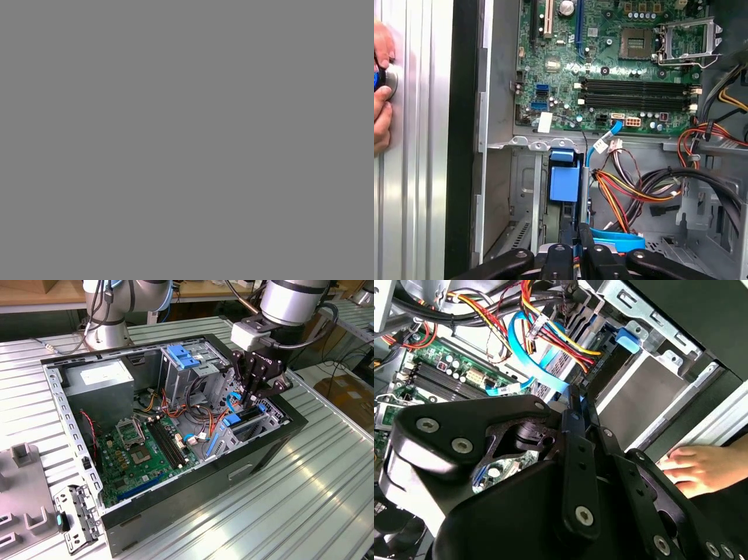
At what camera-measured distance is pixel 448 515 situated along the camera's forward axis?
0.058m

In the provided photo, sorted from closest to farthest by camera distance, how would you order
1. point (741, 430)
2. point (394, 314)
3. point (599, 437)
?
1. point (599, 437)
2. point (394, 314)
3. point (741, 430)

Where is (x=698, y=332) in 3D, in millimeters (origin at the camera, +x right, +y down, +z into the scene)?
(85, -53, 141)

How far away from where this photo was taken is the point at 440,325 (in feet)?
0.897

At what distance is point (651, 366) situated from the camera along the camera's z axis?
0.822ft

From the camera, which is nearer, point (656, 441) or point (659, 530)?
point (659, 530)

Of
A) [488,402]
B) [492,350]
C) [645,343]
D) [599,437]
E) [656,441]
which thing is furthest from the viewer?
[492,350]

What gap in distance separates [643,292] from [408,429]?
131mm

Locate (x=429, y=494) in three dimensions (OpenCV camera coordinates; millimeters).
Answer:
(-38, 22, 66)

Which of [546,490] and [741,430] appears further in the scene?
[741,430]

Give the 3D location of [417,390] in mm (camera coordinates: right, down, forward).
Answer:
(-194, -39, 311)

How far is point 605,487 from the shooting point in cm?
9.0

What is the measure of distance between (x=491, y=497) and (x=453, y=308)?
0.274m

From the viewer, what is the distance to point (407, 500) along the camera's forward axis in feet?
0.248

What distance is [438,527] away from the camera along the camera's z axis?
6.7cm

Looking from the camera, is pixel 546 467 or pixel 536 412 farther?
pixel 536 412

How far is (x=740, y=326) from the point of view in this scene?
14.0 centimetres

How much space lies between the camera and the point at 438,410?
0.255ft

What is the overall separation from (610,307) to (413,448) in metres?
0.156

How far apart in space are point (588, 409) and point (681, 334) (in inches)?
3.00

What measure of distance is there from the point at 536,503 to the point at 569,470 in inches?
0.63

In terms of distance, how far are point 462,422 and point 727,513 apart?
0.614 metres

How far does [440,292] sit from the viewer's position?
21.6 cm
